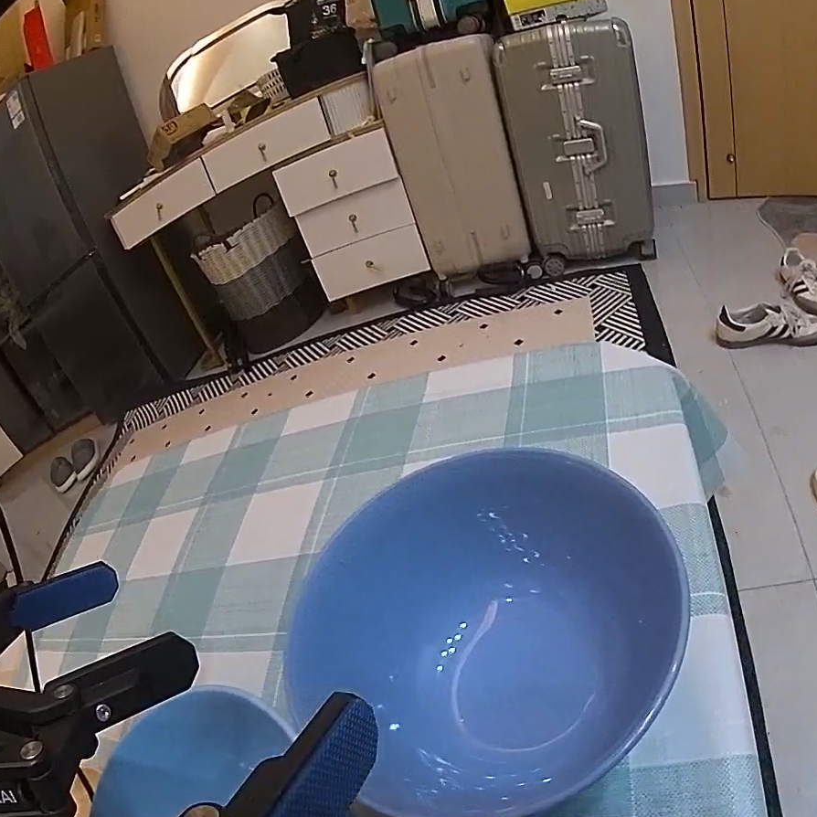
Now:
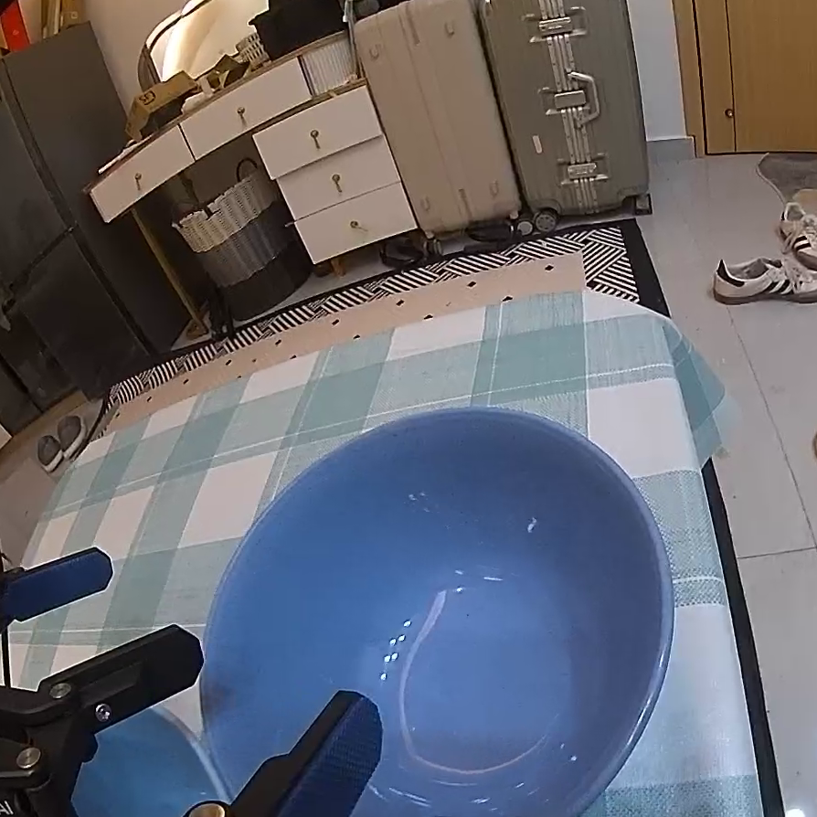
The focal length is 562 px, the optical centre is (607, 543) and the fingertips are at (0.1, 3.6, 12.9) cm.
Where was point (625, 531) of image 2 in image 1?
[651, 547]
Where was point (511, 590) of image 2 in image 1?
[547, 601]
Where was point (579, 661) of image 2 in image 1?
[607, 658]
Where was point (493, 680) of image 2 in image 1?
[533, 674]
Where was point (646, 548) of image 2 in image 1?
[668, 560]
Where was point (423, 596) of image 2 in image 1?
[471, 606]
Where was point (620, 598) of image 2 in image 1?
[644, 605]
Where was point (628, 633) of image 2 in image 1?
[650, 635]
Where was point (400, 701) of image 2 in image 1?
[453, 690]
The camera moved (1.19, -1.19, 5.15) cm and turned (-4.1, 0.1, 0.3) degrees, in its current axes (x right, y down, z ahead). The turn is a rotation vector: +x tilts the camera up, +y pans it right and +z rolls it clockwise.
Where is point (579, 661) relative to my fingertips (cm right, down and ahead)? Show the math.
Same point in image 1: (607, 658)
Lens distortion: small
With the camera's turn undone = (607, 658) rotated by (4.1, -0.1, -0.3) degrees = (607, 617)
Parallax in y = 617 - 661 = -44 px
Pixels from centre = 617 - 543 = 74 px
Depth = (focal length * move down - pixels from centre * move ahead) / parallax = (562 * (-1.19) - 74 * 5.15) / (-44) = (-668.78 - 381.1) / (-44) = -1049.88 / (-44) = 23.9 cm
Right of the camera = (x - centre x) * depth / focal length = (579 - 607) * 23.9 / 562 = -1.2 cm
Down from the camera = (y - centre y) * depth / focal length = (661 - 543) * 23.9 / 562 = 5.0 cm
Offset = (right, down, depth) - fingertips = (-1.2, 5.0, 23.9) - (0.1, 3.6, 12.9) = (-1.3, 1.4, 11.0) cm
Is that point where the fingertips would close? no
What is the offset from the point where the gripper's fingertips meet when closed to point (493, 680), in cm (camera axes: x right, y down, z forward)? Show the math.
Same point in image 1: (533, 674)
Lens distortion: small
With the camera's turn undone = (533, 674) rotated by (4.1, -0.1, -0.3) degrees = (534, 633)
Parallax in y = 633 - 680 = -47 px
Pixels from centre = 633 - 543 = 90 px
Depth = (focal length * move down - pixels from centre * move ahead) / parallax = (562 * (-1.19) - 90 * 5.15) / (-47) = (-668.78 - 463.5) / (-47) = -1132.28 / (-47) = 24.1 cm
Right of the camera ≈ -5.1 cm
Down from the camera ≈ 6.1 cm
Offset = (right, down, depth) - fingertips = (-5.1, 6.1, 24.1) - (0.1, 3.6, 12.9) = (-5.2, 2.5, 11.2) cm
Is that point where the fingertips would close? no
